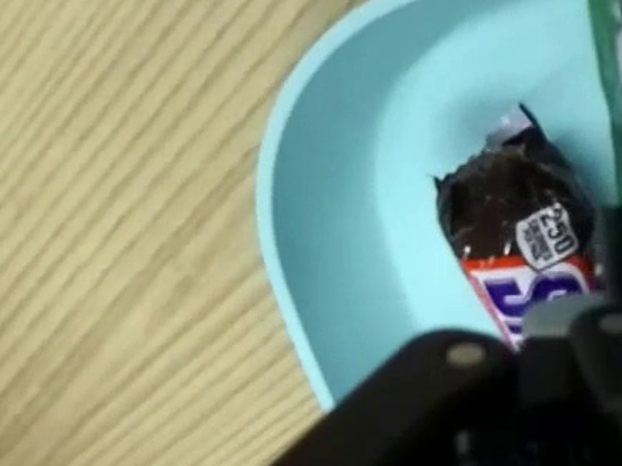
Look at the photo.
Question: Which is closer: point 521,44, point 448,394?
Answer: point 448,394

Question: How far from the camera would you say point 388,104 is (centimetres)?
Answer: 23.6

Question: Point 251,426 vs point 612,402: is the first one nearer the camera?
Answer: Nope

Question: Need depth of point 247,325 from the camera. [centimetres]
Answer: 29.3

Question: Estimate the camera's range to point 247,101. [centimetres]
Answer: 25.7

